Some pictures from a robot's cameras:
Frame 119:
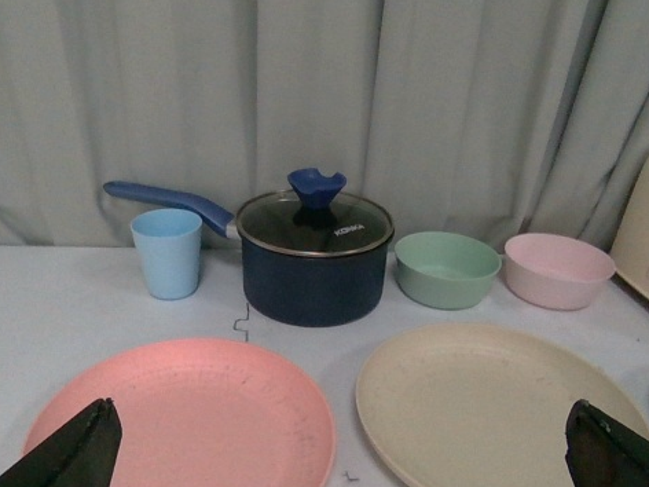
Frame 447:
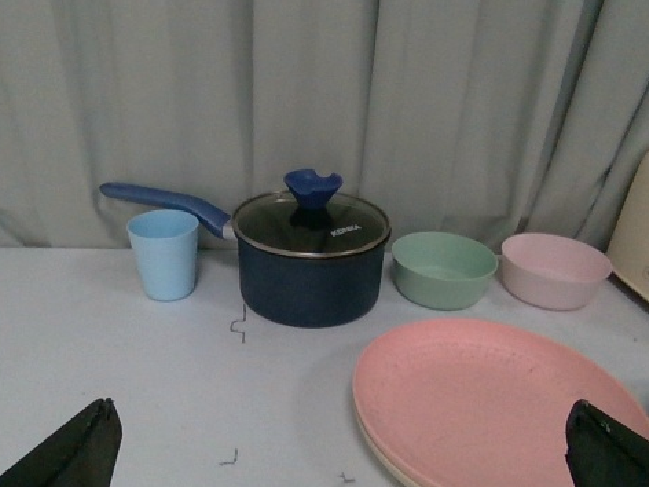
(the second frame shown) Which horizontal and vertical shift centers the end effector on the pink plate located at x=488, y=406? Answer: Right by 16.7 centimetres; down by 24.8 centimetres.
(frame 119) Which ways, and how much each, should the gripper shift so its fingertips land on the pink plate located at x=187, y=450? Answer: Left by 8.0 centimetres; down by 24.8 centimetres; forward by 22.4 centimetres.
